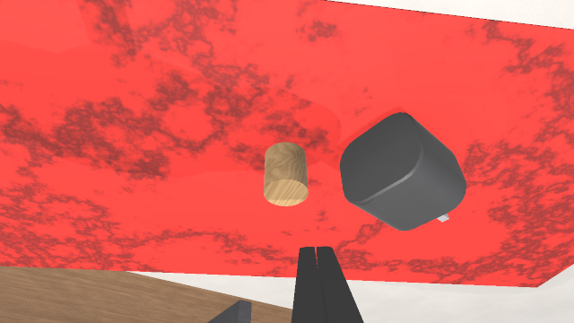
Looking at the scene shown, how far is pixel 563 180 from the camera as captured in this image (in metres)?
0.213

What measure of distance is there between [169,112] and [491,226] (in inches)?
8.74

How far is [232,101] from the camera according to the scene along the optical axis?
166 mm

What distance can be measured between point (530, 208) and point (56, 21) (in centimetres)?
27.5

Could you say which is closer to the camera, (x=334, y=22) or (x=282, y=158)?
(x=334, y=22)

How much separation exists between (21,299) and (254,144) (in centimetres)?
229.2

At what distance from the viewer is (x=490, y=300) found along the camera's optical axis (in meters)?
0.352

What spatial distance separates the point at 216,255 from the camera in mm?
276

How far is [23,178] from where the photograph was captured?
0.672 feet

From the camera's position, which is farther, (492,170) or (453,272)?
(453,272)

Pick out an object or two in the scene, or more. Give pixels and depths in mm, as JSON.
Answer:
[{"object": "cylinder", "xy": [285, 174], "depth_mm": 172}, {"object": "plug", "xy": [402, 174], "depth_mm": 150}]

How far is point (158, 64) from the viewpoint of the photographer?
0.151m

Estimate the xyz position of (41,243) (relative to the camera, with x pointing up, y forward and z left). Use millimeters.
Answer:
(-59, 259, 175)

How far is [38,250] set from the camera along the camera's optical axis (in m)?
0.267

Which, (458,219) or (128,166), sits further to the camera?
(458,219)

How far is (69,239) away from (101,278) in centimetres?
170.1

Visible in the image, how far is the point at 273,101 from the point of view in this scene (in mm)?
167

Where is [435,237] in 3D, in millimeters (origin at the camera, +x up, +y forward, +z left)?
(-54, 260, -106)
